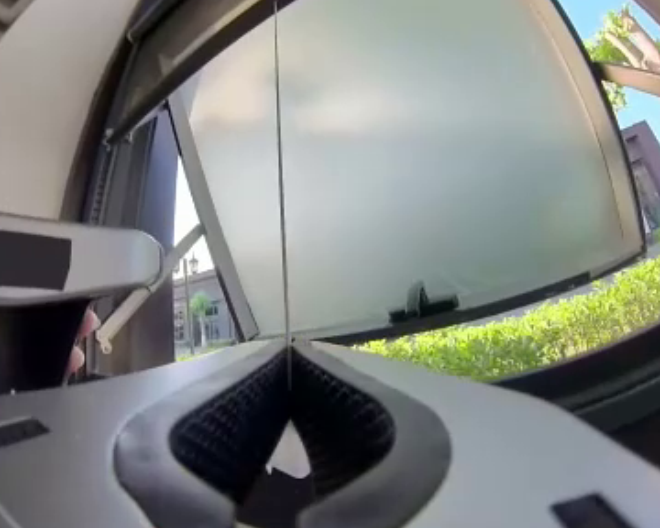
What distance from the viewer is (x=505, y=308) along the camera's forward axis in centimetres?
43.7

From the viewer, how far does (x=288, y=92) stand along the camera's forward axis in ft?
1.56

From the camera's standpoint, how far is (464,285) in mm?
464

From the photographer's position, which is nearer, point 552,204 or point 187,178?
point 552,204

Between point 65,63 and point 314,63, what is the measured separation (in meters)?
0.56

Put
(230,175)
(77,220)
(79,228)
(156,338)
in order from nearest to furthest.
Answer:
1. (79,228)
2. (77,220)
3. (156,338)
4. (230,175)

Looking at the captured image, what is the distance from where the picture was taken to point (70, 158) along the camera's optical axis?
369mm

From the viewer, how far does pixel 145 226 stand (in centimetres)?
46.7

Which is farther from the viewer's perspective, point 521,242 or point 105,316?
point 521,242

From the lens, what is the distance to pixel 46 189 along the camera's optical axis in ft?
1.07

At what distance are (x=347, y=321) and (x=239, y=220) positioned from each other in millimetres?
313

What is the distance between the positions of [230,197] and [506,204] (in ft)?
1.78

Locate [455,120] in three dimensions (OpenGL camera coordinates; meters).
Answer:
(0.216, 0.228, -0.405)

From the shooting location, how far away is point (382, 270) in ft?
1.66

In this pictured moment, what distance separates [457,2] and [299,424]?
607 millimetres

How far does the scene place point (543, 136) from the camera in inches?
14.41

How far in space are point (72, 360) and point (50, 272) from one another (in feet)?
0.19

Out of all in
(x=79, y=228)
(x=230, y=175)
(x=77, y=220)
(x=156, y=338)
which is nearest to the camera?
(x=79, y=228)

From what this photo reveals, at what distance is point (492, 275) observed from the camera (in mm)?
445

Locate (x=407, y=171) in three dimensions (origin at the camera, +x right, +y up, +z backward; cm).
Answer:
(13.6, 15.4, -45.2)

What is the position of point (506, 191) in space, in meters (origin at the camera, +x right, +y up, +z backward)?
(0.291, 0.106, -0.410)

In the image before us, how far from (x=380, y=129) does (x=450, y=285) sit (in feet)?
0.97

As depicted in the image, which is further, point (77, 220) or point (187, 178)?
point (187, 178)
